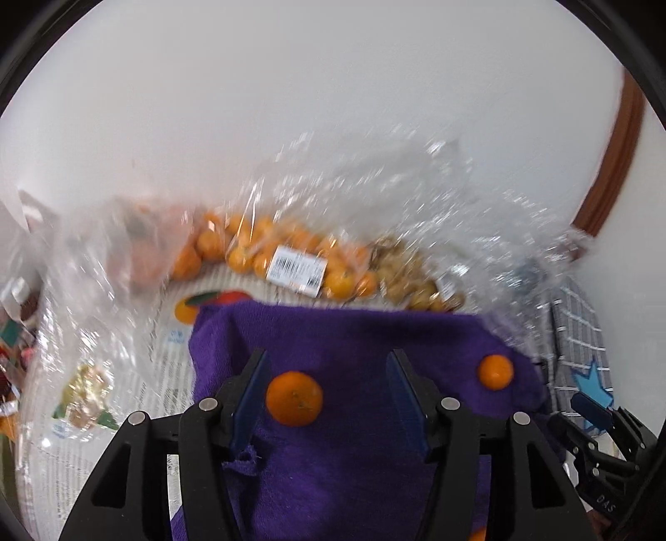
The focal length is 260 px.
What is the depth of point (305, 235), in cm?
27.8
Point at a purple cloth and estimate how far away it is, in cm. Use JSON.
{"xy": [345, 476], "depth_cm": 15.5}
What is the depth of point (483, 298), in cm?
26.1
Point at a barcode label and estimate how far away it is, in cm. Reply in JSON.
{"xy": [292, 269], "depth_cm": 26.1}
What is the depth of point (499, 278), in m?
0.268
